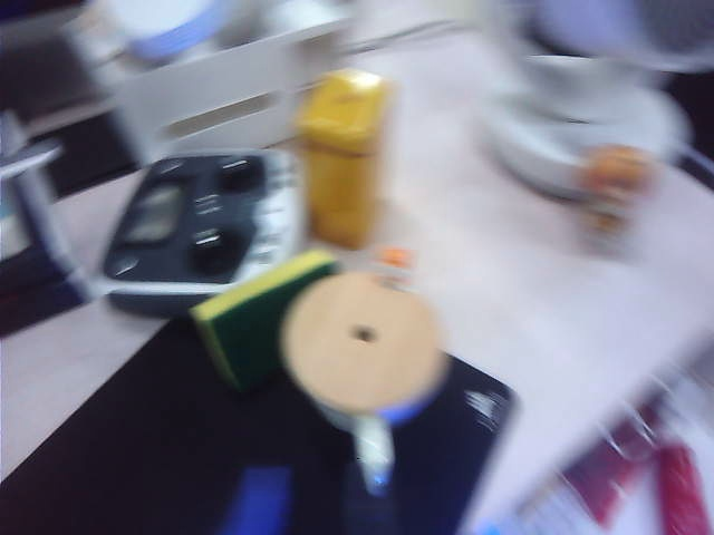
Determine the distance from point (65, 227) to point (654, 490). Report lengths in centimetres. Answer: ~54.4 centimetres.
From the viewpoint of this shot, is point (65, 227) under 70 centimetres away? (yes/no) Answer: Yes.
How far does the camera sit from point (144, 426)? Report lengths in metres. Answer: ~0.367 metres.
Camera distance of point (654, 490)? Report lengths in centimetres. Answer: ~36.1 centimetres.
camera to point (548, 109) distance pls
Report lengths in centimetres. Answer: ~52.2 centimetres.
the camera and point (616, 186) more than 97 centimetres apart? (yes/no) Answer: No.
